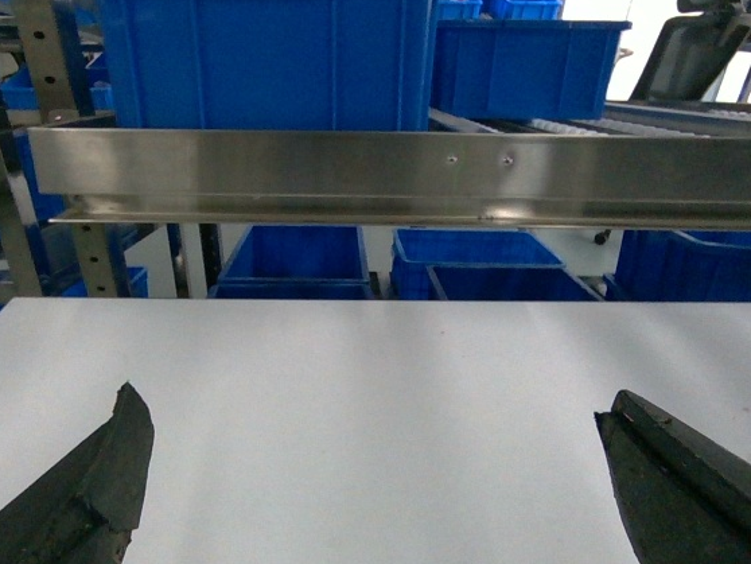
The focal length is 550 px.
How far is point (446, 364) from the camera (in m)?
0.52
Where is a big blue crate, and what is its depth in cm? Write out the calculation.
Pixel: (217, 45)
Opposite edges: (106, 46), (432, 46)
Span in the image = 432 - 106 = 326 px
True span ~ 32.1 cm
Distance from the camera = focal length * true span / span in the image = 550 * 32.1 / 326 = 54.2 cm
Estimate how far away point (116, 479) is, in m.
0.09
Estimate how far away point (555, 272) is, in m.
1.30
